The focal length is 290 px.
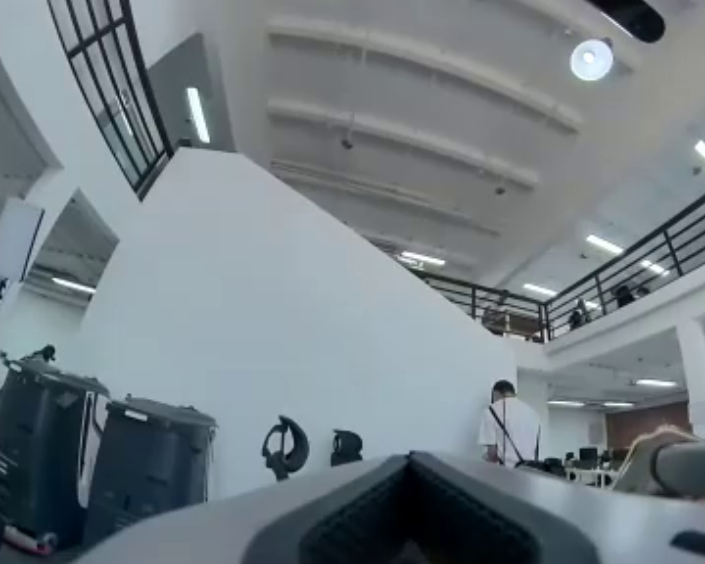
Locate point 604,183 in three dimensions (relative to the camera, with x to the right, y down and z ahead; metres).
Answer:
(4.441, -1.927, 4.050)

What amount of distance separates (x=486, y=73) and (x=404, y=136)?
1.86 m

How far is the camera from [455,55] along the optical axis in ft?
13.02

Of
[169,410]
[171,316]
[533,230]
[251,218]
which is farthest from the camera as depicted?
[533,230]

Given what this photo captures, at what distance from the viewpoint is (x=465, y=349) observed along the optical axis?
8.609 ft

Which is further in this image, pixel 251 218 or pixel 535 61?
pixel 535 61

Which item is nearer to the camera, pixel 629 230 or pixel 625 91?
pixel 625 91

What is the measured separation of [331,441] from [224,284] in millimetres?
1581

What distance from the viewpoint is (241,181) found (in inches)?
122.65

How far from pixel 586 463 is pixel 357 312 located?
8333 mm

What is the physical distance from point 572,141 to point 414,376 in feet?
18.47

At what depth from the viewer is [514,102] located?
433.2cm

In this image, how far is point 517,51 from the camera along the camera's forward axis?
356.9 cm

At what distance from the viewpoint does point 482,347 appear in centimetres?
266.0

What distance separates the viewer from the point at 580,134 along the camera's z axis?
4390 mm

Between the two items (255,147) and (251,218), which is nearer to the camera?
(251,218)

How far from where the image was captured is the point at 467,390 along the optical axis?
2436 millimetres

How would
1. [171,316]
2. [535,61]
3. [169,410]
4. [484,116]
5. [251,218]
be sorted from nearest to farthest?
1. [169,410]
2. [171,316]
3. [251,218]
4. [535,61]
5. [484,116]

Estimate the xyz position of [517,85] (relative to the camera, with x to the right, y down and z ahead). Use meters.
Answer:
(2.636, -3.438, 4.032)

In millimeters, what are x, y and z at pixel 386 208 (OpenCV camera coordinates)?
(811, -1824, 7183)

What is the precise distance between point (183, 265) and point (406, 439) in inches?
96.25

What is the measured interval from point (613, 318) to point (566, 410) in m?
5.22

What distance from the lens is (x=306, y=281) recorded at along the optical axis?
2.69 m
